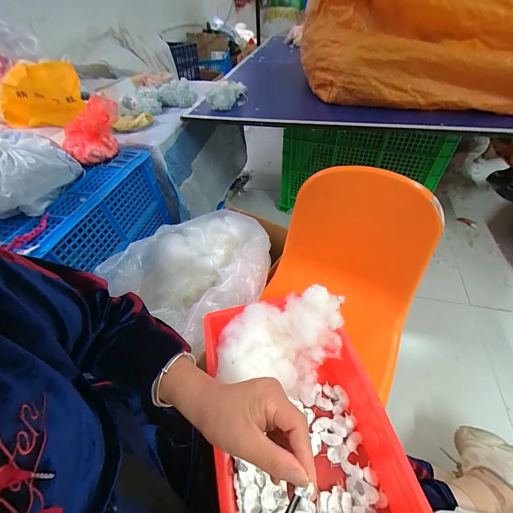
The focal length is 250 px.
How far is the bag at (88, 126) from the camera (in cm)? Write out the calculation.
Endpoints: (93, 95), (92, 165)
True size ~ 18.7 cm
Size in pixels = sqrt((93 - 92)**2 + (165 - 95)**2) = 70 px
Depth = focal length * true size / size in pixels = 250 * 18.7 / 70 = 66.8 cm
